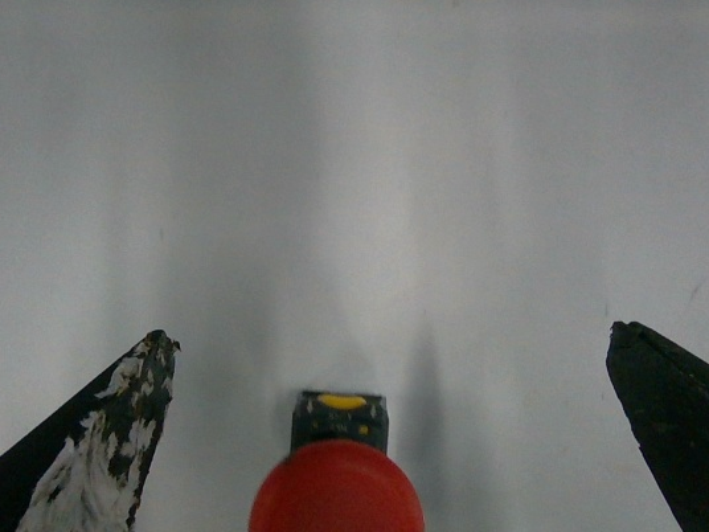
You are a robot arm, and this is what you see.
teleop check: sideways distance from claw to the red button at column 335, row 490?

11 mm left

